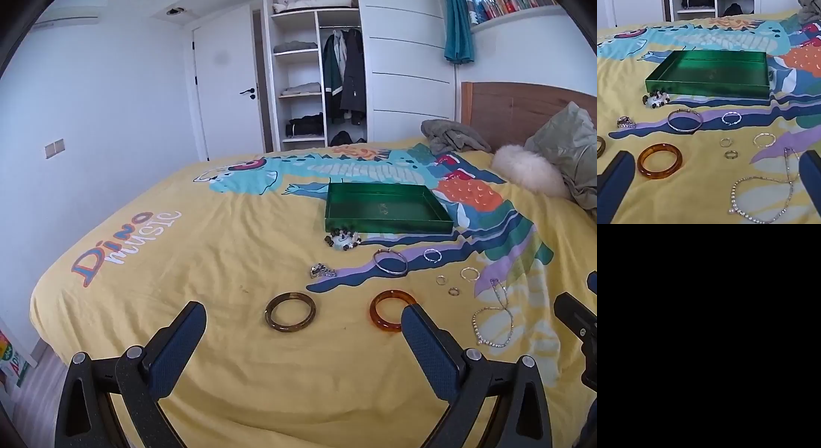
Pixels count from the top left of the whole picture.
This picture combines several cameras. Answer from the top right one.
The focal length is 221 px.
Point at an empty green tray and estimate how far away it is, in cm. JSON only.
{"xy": [706, 89], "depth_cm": 50.8}
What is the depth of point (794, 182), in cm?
28.3
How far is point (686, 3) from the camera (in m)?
1.925
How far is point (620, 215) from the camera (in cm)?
24.6
